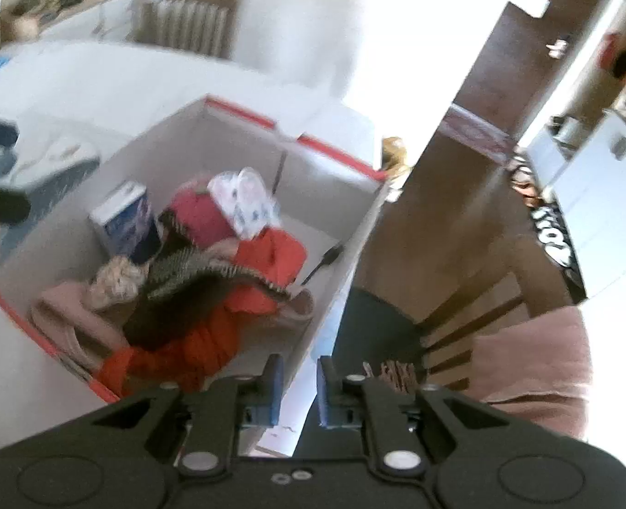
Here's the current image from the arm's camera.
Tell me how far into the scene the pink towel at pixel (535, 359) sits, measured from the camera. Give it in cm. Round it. 39
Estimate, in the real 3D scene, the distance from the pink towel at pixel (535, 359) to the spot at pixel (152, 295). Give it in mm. 472
